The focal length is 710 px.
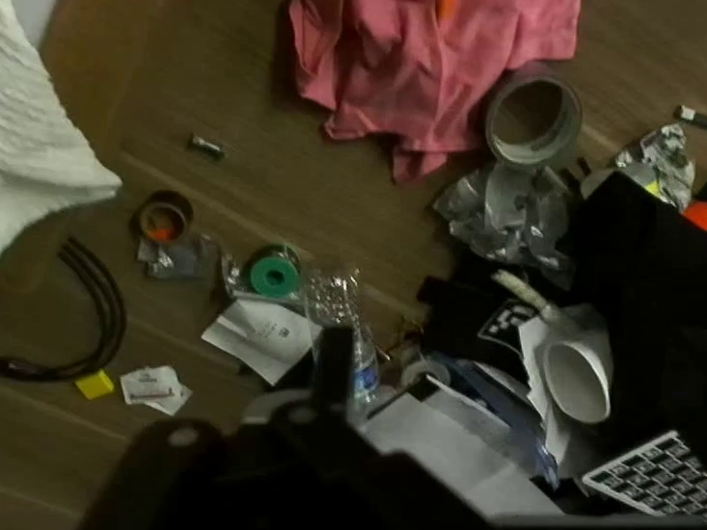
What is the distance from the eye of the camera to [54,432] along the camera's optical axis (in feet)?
2.918

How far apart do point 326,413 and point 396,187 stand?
605 mm

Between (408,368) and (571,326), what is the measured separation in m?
0.196

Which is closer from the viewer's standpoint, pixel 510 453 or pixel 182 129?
pixel 182 129

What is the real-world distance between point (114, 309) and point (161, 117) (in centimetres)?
23.3

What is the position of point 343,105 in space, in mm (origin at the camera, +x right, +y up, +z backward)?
(-9, 147, -652)

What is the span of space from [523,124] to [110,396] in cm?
57.1

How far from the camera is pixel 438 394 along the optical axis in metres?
0.834

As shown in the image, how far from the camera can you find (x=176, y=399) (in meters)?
0.852

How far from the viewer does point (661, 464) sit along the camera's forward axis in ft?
2.508

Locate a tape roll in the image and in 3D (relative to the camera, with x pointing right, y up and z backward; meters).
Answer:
(533, 118), at (0.170, 0.138, -0.658)

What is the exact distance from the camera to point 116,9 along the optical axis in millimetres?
268

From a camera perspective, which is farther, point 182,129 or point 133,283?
point 133,283

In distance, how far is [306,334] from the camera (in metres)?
0.786

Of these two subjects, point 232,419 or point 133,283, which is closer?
point 133,283

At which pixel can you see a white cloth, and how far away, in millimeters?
[4, 145], 288 millimeters

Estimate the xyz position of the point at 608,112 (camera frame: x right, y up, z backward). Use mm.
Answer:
(247, 149, -677)

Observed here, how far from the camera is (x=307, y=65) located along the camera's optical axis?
2.054 ft

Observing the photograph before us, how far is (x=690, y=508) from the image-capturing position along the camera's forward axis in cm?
80.7
